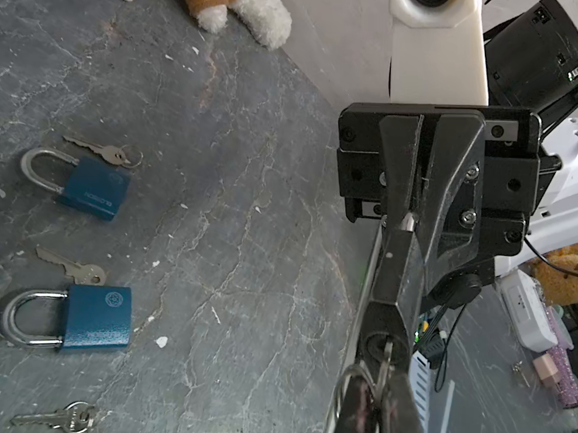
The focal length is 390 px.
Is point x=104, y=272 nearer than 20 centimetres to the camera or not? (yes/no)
no
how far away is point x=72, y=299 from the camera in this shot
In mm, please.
278 millimetres
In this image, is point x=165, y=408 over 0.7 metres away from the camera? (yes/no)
no
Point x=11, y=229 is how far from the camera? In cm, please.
29 centimetres
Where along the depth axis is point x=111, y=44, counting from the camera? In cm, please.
42 centimetres
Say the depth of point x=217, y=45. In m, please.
0.53 metres
